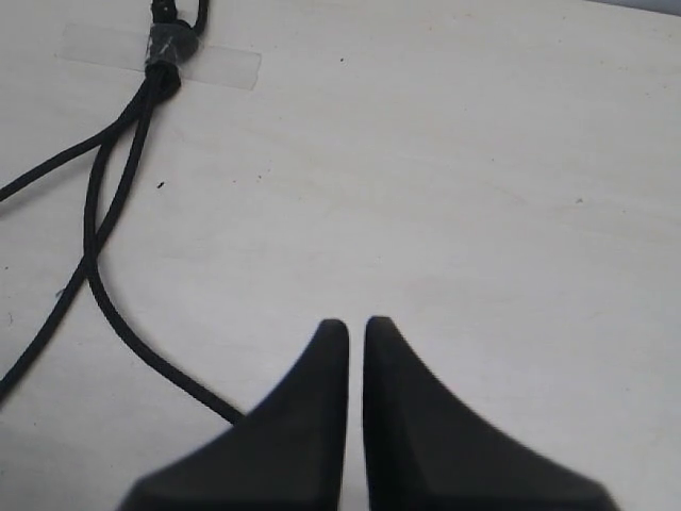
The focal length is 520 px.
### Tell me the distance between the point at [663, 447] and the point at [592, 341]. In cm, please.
~6.2 cm.

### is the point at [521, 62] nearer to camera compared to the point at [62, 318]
No.

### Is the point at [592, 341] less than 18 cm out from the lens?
No.

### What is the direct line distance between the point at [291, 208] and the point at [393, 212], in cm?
~6.4 cm.

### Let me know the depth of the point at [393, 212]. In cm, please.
~32.7 cm.

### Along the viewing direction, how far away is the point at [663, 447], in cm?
~27.7 cm.

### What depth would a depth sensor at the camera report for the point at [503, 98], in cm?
~35.9 cm.

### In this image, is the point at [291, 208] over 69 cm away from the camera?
No.

